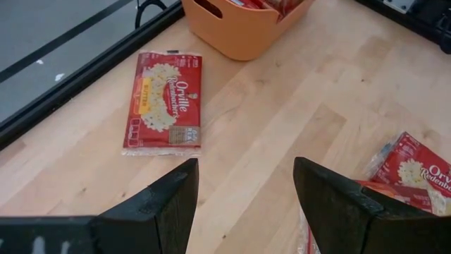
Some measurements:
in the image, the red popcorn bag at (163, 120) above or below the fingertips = above
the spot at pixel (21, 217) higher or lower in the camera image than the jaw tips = lower
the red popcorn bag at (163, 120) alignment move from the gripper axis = 0.100 m left, 0.043 m down
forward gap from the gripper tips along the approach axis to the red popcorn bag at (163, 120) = 0.210 m
